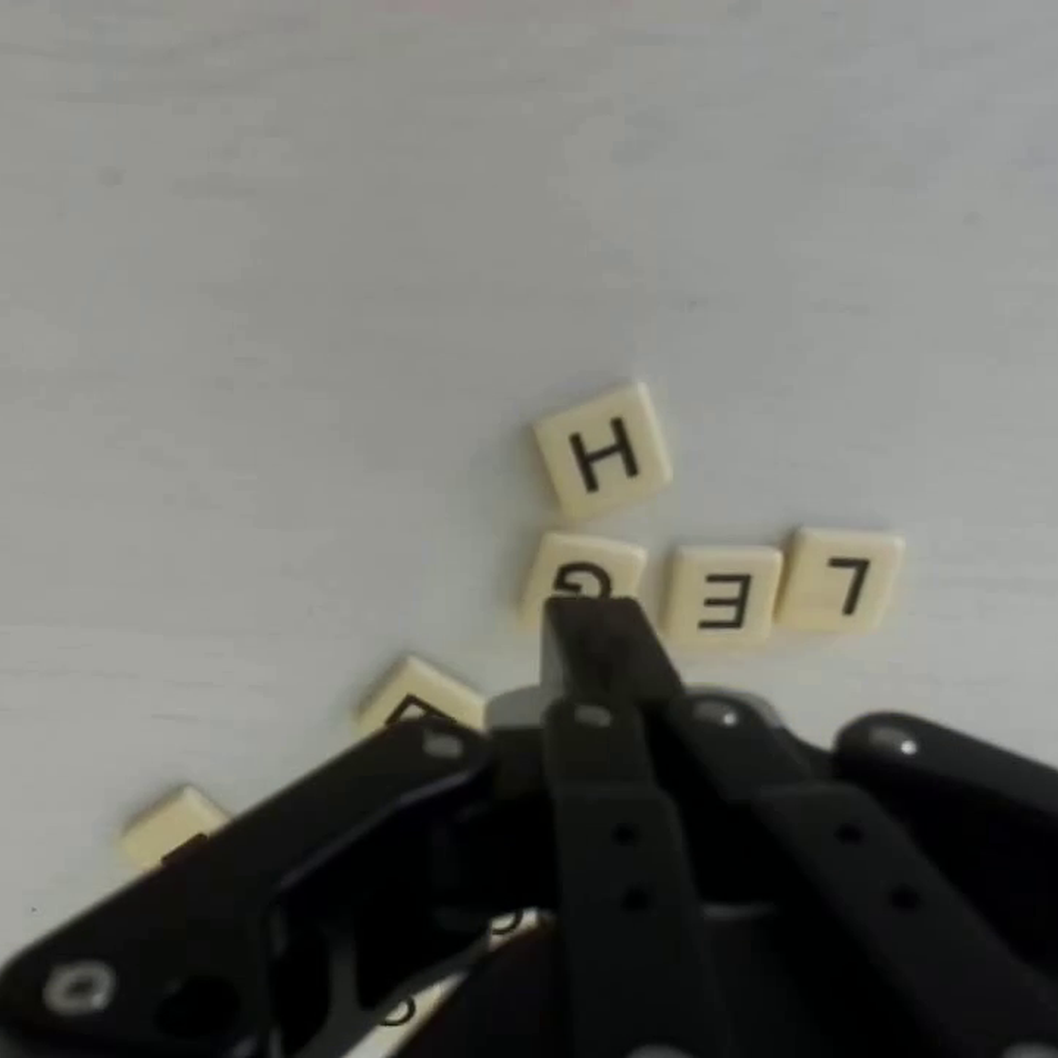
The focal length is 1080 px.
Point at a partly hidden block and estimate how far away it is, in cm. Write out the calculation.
Position in the image: (420, 692)
Endpoints: (368, 696), (475, 691)
Size in the image = sqrt((475 - 368)^2 + (696 - 691)^2) = 107 px
Actual size: about 2.0 cm
Depth = focal length * actual size / size in the image = 1080 * 2.0 / 107 = 20.2 cm
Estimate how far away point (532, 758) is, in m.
0.128
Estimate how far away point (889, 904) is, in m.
0.088
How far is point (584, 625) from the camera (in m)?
0.156
